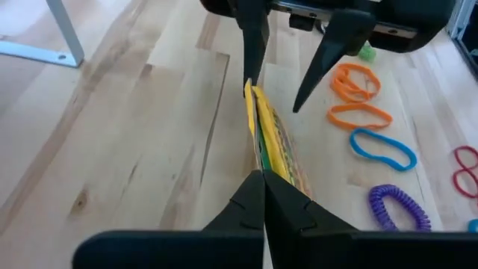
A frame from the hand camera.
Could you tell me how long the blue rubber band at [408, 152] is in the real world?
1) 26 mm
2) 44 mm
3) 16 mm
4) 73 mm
4
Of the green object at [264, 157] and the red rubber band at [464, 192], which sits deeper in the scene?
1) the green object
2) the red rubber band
2
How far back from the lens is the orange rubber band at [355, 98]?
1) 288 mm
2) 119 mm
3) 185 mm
1
